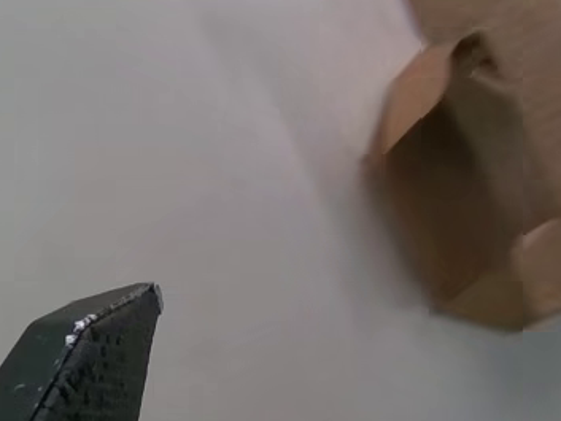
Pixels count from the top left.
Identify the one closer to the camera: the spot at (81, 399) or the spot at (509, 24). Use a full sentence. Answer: The nearer to the camera, of the spot at (81, 399) and the spot at (509, 24), is the spot at (81, 399).
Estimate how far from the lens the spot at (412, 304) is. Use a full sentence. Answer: Along the camera's viewing axis, the spot at (412, 304) is 7.9 in out.
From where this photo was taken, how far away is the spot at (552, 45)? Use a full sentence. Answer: The z-distance from the camera to the spot at (552, 45) is 7.2 in.
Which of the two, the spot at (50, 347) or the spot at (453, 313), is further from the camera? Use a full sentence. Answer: Between the spot at (50, 347) and the spot at (453, 313), the object deeper in the scene is the spot at (453, 313).
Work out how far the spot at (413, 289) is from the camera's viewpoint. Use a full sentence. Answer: The distance from the camera to the spot at (413, 289) is 8.0 in.
